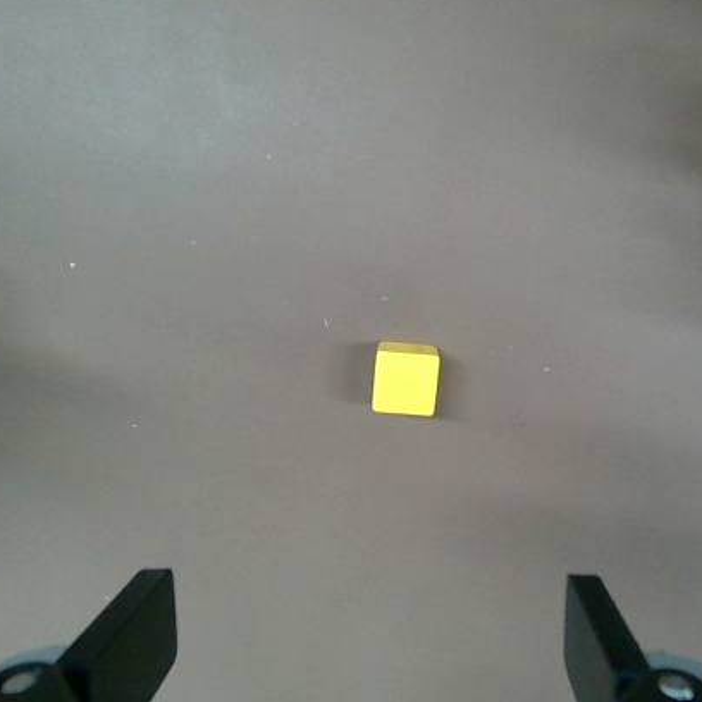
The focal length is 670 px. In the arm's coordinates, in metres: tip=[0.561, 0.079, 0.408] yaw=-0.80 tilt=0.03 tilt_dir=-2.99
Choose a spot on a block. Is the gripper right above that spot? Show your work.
Block: at (406, 367)
Where the gripper would land: (409, 361)
Gap right in the image ≈ -0.002 m
Gap up in the image ≈ -0.005 m
Image right, in the arm's axes = (cos(yaw), sin(yaw)) = (cos(-0.80), sin(-0.80)) = (0.697, -0.717)
Image up, in the arm's axes = (-sin(yaw), cos(yaw)) = (0.717, 0.697)
Move = gap right × image right + gap up × image up = -0.002 × (0.697, -0.717) + (-0.005) × (0.717, 0.697) = (-0.005, -0.002) m
Goal = tip + move = (0.561, 0.079) + (-0.005, -0.002) = (0.556, 0.077) m
Length of the move = √((-0.005)² + (-0.002)²) = 0.005 m
Lined up (within 0.02 m)? 0.005 < 0.02, so yes
